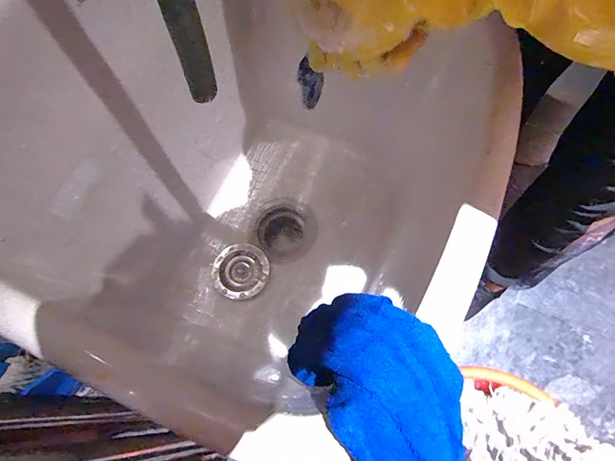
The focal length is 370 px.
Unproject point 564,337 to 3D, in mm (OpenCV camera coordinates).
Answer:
(569, 237, 813)

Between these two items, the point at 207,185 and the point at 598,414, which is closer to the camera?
the point at 207,185

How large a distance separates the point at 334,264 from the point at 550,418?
360 mm

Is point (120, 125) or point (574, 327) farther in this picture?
point (574, 327)

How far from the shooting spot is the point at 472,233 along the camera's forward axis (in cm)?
27.5

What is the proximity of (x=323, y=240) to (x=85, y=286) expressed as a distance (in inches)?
12.84

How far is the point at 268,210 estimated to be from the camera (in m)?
0.601

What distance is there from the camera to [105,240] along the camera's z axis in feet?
1.256

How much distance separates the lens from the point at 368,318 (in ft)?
0.837

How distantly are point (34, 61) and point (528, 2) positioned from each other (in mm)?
331

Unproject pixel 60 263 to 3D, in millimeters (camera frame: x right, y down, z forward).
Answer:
(-225, 30, 335)

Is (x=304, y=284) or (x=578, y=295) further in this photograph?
(x=578, y=295)

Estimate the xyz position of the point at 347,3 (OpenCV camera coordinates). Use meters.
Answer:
(0.023, -0.130, 0.211)

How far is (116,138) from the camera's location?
0.352 m

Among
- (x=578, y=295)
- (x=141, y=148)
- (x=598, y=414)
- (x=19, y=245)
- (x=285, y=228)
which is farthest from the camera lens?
(x=578, y=295)

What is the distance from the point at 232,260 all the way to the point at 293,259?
9.3 centimetres

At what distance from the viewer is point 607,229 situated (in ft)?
1.725

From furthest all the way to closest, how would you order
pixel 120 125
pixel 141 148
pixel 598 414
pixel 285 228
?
pixel 598 414 → pixel 285 228 → pixel 141 148 → pixel 120 125

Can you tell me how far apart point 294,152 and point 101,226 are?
34.9 cm

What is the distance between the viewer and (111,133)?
34.5cm

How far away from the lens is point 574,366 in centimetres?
78.5

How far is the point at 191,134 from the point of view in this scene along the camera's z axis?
47.2 cm

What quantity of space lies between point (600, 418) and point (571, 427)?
395mm
